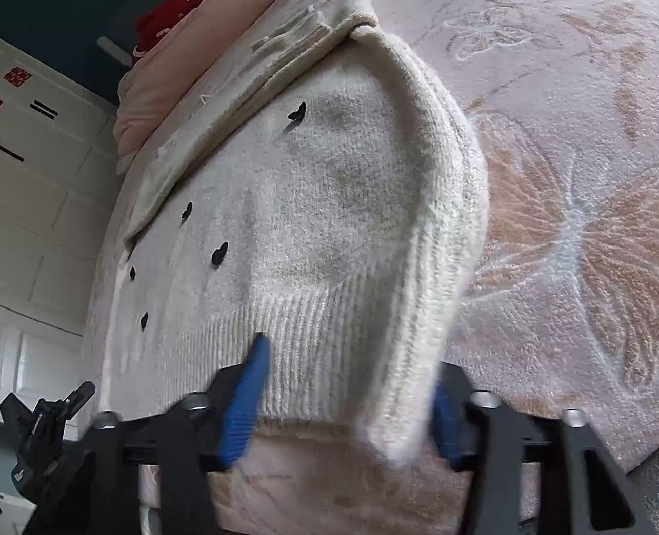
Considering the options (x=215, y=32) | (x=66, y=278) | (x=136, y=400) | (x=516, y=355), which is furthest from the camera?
(x=66, y=278)

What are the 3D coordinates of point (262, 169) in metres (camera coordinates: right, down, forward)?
(-0.047, -0.068, 0.210)

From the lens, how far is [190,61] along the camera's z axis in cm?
71.7

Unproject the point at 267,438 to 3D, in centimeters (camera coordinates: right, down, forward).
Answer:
(-3.0, 8.1, 13.2)

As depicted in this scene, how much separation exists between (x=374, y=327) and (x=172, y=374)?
169 mm

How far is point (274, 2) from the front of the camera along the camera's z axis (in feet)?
2.08

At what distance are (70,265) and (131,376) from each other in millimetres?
1259

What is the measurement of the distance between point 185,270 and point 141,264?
151 millimetres

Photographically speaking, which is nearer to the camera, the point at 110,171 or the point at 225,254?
the point at 225,254

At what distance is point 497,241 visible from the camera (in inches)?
3.76

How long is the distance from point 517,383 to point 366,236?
0.08 metres

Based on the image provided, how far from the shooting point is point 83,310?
3.464 feet

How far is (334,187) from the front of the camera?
0.15m

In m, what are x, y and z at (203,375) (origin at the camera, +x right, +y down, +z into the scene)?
(-0.074, 0.064, 0.168)

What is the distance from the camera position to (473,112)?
120mm

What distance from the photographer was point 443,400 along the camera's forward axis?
0.247 ft

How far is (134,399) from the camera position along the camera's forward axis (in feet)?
0.79

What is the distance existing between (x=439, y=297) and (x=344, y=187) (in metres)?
0.08

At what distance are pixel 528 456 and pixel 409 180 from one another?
106 millimetres

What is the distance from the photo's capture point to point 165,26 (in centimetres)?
87.9

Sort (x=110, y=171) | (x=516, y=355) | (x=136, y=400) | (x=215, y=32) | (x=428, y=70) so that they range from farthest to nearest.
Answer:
(x=110, y=171)
(x=215, y=32)
(x=136, y=400)
(x=428, y=70)
(x=516, y=355)

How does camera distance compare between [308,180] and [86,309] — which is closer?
[308,180]
